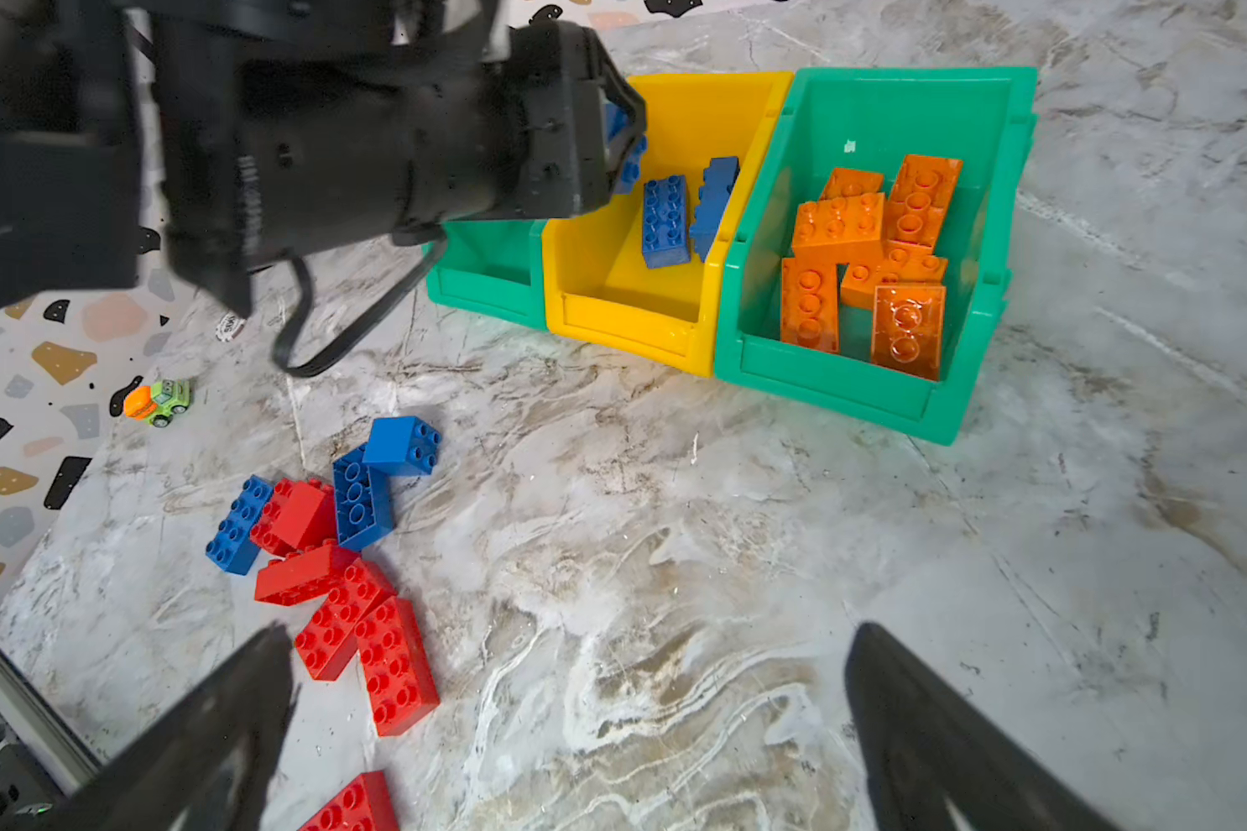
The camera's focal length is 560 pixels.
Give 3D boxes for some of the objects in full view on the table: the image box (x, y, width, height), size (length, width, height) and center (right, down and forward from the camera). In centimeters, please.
1. green plastic bin: [715, 68, 321, 376]; [17.9, 12.1, 8.0]; [13.8, -8.8, 32.2] cm

